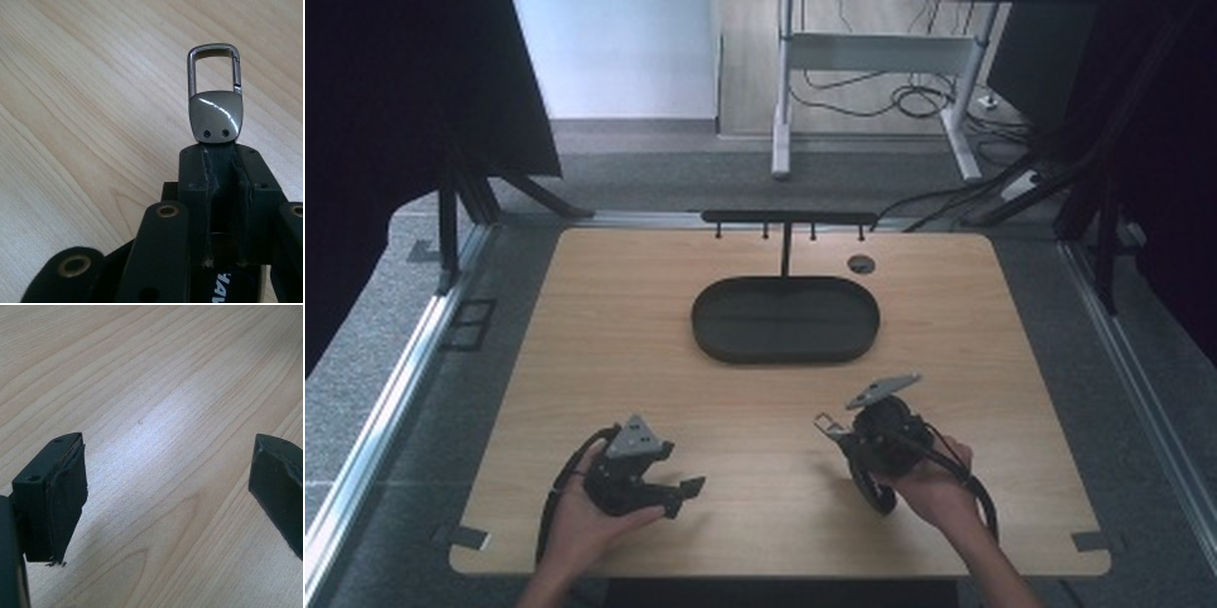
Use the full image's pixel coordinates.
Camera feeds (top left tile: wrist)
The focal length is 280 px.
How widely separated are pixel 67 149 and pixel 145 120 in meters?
0.052

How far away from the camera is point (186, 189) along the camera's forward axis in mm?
72

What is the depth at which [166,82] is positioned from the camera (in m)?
0.183

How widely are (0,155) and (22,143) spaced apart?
1.5cm

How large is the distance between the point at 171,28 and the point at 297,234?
0.173m

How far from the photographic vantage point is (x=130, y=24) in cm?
19.9

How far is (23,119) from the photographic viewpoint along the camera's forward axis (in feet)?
0.628

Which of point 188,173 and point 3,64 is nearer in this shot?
point 188,173

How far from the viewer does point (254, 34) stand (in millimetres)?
182

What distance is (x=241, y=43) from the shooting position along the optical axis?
0.181 meters

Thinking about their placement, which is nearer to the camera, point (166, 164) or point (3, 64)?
point (166, 164)

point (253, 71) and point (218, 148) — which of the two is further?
point (253, 71)

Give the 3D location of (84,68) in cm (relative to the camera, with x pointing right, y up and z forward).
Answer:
(-4.5, 5.6, 19.5)

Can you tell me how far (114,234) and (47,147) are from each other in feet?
0.229

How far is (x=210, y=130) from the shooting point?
0.081 m

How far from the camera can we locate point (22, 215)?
0.175m

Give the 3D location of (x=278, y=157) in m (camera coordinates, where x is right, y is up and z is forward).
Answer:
(0.077, -0.003, 0.158)
